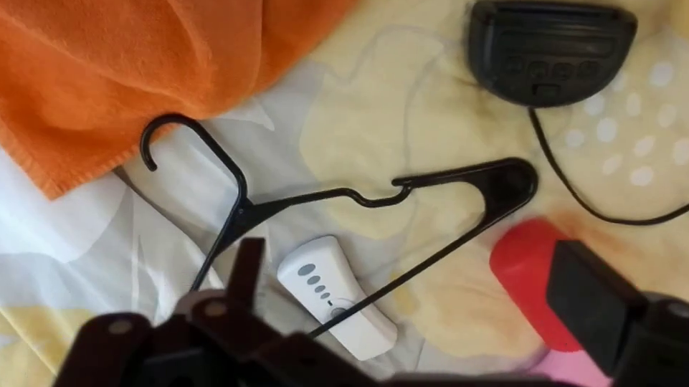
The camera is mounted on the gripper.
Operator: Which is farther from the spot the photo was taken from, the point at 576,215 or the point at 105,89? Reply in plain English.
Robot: Looks like the point at 576,215.
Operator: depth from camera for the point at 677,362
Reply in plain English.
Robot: About 0.094 m from the camera.
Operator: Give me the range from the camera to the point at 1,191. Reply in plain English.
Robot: About 0.387 m from the camera.
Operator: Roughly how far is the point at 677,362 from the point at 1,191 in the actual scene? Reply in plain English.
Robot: Looks like 0.434 m.
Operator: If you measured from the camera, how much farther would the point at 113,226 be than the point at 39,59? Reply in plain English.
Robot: The point at 113,226 is 0.056 m farther back.
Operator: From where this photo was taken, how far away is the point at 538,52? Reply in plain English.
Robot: The point at 538,52 sits about 0.355 m away.
